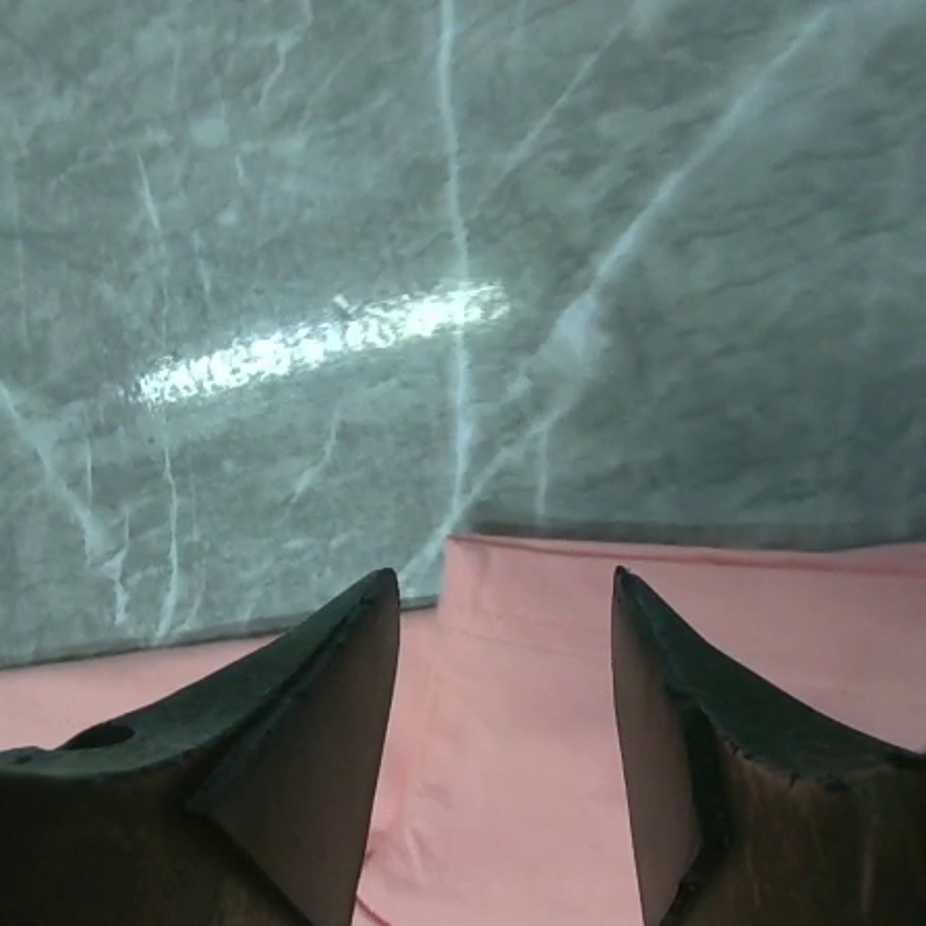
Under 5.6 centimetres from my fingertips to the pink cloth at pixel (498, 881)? No.
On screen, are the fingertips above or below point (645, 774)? Above.
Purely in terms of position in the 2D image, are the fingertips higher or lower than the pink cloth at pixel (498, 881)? Higher.
